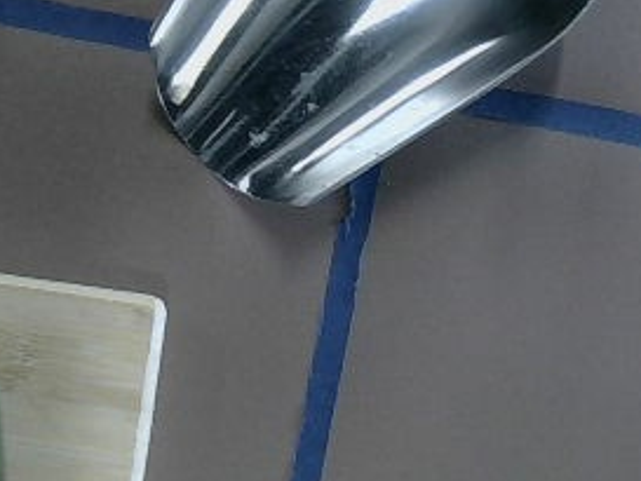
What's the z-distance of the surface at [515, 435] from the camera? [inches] Somewhere near 13.8 inches.
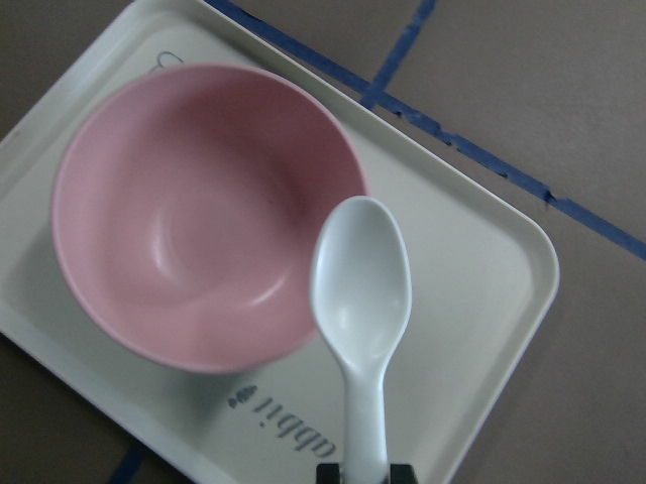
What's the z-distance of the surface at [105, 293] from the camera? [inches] Somewhere near 8.1 inches.
